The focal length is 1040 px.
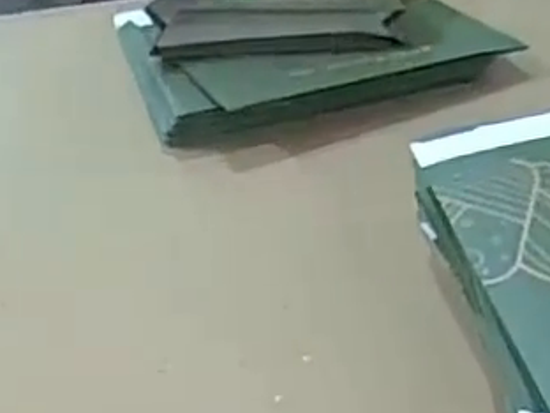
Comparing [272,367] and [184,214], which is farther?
[184,214]

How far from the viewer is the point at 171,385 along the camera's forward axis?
0.730m

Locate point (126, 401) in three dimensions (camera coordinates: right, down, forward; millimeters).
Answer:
(-100, 131, 713)

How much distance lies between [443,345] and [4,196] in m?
0.455

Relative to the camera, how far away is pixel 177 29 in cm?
109.7

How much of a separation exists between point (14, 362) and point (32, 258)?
17.0cm

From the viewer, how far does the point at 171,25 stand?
1.105 m

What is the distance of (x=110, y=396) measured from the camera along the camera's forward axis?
71.2 centimetres

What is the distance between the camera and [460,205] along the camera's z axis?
2.503ft

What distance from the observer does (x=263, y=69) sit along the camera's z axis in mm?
1060

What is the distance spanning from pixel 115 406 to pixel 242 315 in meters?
0.127

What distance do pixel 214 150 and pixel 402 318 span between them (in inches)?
12.49

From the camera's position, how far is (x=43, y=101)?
3.765ft

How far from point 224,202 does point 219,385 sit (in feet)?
0.755

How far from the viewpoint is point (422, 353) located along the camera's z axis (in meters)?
0.744

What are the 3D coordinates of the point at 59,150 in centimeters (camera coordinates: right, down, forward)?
(-21.8, -5.6, 105.7)

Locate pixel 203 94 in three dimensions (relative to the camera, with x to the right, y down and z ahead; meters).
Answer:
(-0.071, -0.112, 1.042)

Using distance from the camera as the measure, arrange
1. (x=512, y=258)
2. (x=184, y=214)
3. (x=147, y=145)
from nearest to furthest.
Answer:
1. (x=512, y=258)
2. (x=184, y=214)
3. (x=147, y=145)

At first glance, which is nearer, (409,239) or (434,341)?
(434,341)

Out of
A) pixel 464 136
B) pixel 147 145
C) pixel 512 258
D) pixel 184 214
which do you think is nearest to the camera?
pixel 512 258

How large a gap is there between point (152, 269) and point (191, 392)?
0.136 metres

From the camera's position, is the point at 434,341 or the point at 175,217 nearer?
the point at 434,341

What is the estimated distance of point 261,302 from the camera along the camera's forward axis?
0.799 m
